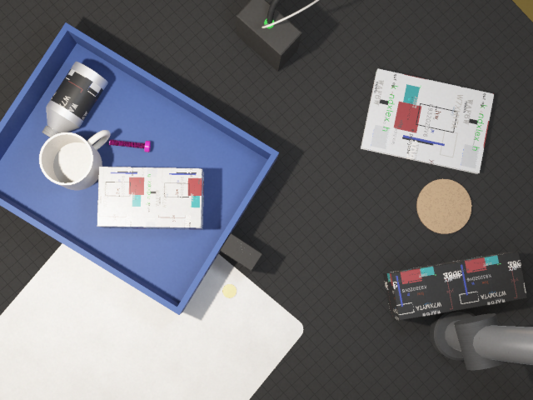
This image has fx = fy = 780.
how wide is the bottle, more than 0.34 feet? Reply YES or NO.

NO.

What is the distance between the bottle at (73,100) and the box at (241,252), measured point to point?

1.2 feet.

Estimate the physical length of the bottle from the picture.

0.4 feet.

